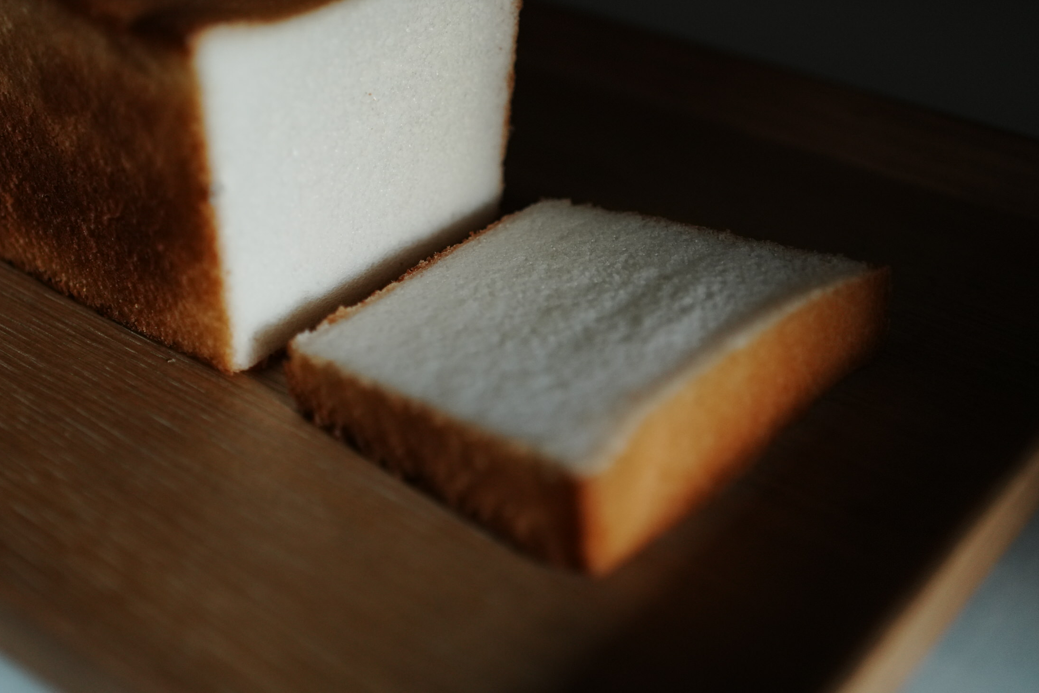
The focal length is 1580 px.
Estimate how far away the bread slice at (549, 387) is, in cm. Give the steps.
Opposite edges: (287, 346), (867, 346)
Physical span ≈ 12.8 cm
Span in pixels = 867 − 287 = 580 px
Depth = focal length × physical span / span in pixels = 1580 × 12.8 / 580 = 34.9 cm
